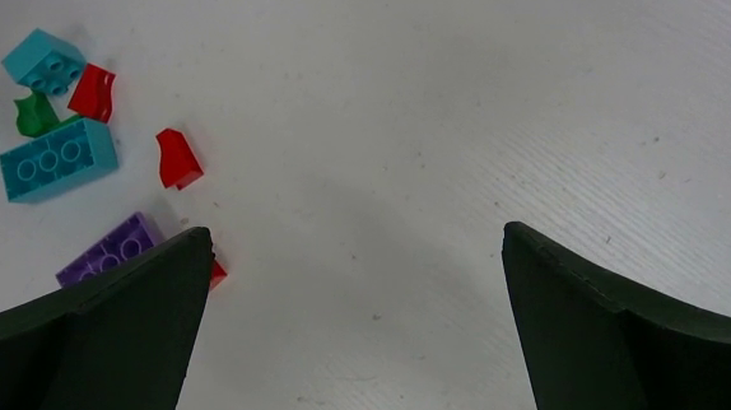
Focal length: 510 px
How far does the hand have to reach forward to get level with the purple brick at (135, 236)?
7.6 cm.
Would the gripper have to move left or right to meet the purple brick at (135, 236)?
It's left for the purple brick at (135, 236).
